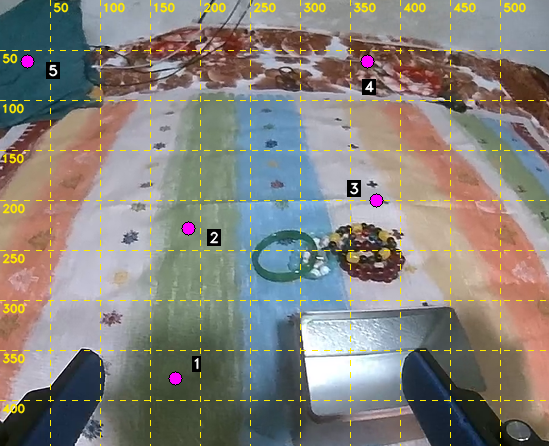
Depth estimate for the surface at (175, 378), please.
28.5 cm.
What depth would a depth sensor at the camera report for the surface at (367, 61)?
92.6 cm.
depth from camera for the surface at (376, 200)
50.3 cm.
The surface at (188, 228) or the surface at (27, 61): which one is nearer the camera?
The surface at (188, 228).
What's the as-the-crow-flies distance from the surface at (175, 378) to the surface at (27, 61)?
90.7 cm.
